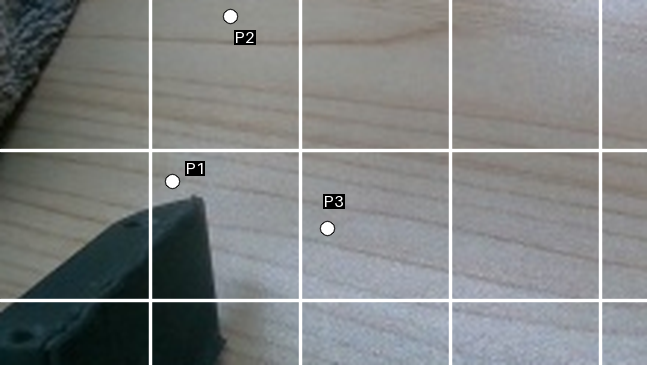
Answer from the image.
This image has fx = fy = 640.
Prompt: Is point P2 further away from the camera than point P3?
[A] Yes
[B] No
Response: [A]

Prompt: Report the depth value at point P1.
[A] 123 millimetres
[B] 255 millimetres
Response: [A]

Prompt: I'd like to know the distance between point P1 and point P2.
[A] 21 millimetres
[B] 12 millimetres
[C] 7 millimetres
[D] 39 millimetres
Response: [D]

